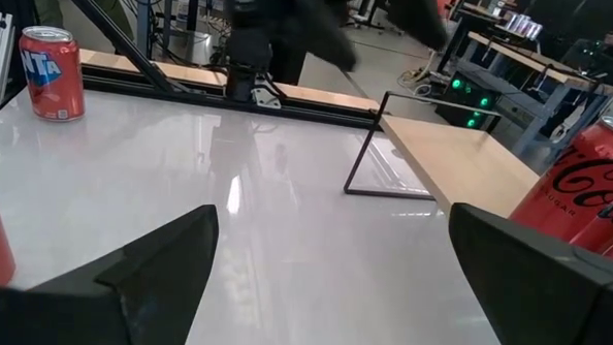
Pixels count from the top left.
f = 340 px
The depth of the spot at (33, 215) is 35.9 centimeters.
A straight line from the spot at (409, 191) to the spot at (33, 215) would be 54.4 centimeters long.
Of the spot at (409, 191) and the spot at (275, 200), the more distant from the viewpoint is the spot at (409, 191).
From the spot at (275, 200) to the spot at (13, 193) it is 30.9 centimeters.
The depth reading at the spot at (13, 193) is 37.4 centimeters.
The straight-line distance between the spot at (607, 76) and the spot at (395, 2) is 337.3 centimeters.
